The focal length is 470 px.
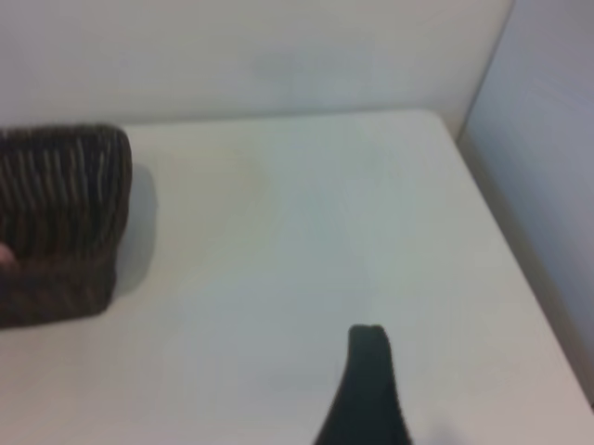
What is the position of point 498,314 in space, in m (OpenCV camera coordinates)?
(0.196, 0.102, 0.474)

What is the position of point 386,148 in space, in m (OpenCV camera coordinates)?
(0.119, -0.088, 0.658)

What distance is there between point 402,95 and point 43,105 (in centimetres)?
50.5

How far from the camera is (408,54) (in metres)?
0.663

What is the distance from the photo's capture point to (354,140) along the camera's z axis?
2.211ft

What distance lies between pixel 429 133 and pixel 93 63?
1.528 feet

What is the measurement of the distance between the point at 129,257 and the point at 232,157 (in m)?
0.205

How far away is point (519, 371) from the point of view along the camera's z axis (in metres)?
0.433

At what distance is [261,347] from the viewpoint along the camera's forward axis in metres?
0.440

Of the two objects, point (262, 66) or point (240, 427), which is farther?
point (262, 66)

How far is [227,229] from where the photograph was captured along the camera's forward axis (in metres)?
0.543

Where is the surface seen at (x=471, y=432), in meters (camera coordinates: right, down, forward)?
(0.139, 0.180, 0.392)

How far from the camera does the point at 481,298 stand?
1.597 feet

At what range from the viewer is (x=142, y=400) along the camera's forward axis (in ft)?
1.327

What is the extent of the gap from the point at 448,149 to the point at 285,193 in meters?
0.241

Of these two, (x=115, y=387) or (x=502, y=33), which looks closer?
(x=115, y=387)

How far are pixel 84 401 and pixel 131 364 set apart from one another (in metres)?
0.045

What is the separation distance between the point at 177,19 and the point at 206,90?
4.07 inches

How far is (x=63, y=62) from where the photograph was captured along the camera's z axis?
619mm

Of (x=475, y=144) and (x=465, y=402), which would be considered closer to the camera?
(x=465, y=402)

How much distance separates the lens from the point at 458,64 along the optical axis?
681mm
